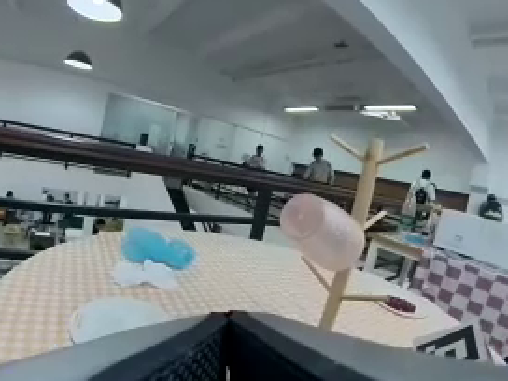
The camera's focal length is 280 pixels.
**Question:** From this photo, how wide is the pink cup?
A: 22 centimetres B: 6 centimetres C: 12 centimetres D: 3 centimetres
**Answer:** B

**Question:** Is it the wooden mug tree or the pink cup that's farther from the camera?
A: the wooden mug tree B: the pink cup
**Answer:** A

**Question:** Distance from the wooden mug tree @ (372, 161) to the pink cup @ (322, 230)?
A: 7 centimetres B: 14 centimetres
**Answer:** B

